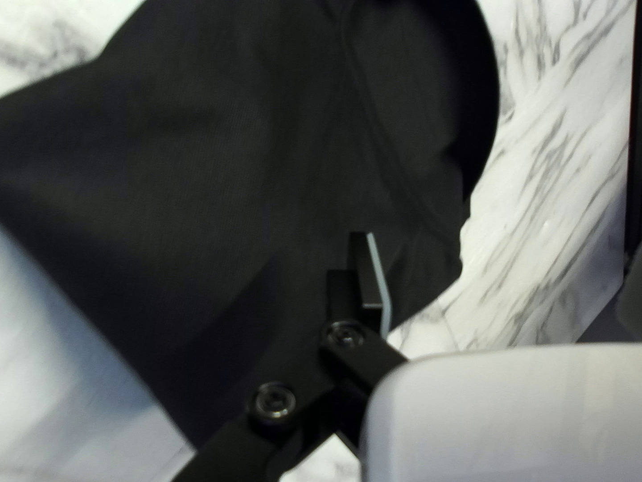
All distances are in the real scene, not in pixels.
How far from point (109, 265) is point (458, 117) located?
20.7 cm

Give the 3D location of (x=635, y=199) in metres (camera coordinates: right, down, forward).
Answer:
(0.391, -0.051, 0.599)

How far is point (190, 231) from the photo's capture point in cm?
18.7

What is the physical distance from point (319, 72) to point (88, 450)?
9.20 inches

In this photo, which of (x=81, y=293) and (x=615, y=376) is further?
(x=81, y=293)

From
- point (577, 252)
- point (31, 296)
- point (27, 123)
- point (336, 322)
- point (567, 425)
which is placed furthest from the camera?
point (577, 252)

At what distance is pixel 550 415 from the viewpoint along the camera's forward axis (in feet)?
0.229

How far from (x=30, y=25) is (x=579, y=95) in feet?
1.407

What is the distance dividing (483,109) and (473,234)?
0.158m

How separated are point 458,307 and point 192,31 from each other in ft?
1.156

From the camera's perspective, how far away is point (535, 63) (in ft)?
1.209

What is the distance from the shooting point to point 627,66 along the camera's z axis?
465mm

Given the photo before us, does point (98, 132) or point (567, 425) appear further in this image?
point (98, 132)

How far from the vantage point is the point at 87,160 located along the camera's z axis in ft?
0.544

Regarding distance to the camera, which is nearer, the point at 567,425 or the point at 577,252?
the point at 567,425

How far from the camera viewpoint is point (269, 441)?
0.091 meters

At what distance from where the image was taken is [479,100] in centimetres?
27.4

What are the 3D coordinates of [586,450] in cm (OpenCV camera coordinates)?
(3.6, 2.8, 6.5)

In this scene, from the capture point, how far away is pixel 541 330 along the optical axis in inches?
23.52

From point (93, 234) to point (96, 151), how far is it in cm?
3.0

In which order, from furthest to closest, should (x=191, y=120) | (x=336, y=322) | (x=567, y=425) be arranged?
1. (x=191, y=120)
2. (x=336, y=322)
3. (x=567, y=425)

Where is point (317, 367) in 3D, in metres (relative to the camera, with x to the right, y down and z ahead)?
(-0.001, 0.028, 0.104)

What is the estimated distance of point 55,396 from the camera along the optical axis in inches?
8.97
